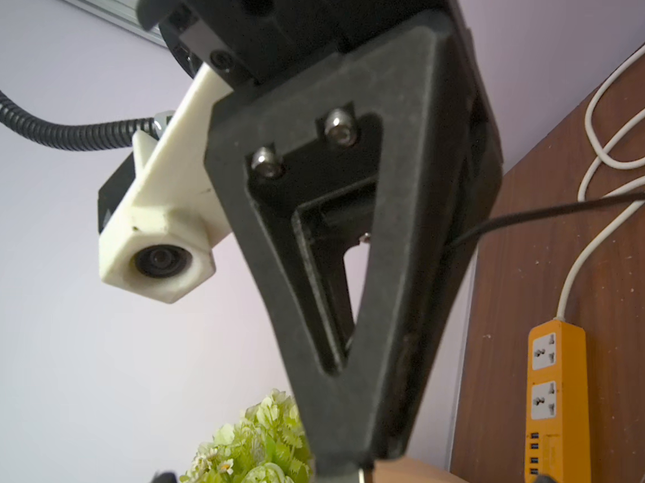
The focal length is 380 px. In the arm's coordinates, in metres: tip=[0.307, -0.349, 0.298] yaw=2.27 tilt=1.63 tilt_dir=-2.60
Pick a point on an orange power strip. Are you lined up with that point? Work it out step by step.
Orange power strip: at (558, 395)
Spot straight below the gripper: right of the picture
Error right in the picture ≈ -0.059 m
Error up in the picture ≈ 0.239 m
Picture right, in the arm's axes = (cos(yaw), sin(yaw)) = (cos(2.27), sin(2.27)) = (-0.644, 0.765)
Picture up, in the arm's axes = (-sin(yaw), cos(yaw)) = (-0.765, -0.644)
Move = error right × picture right + error up × picture up = -0.059 × (-0.644, 0.765) + 0.239 × (-0.765, -0.644) = (-0.145, -0.199) m
Target = tip + move = (0.307, -0.349) + (-0.145, -0.199) = (0.162, -0.548) m
Distance to move = √((-0.145)² + (-0.199)²) = 0.246 m
Lined up (within 0.02 m)? 0.246 ≥ 0.02, so no
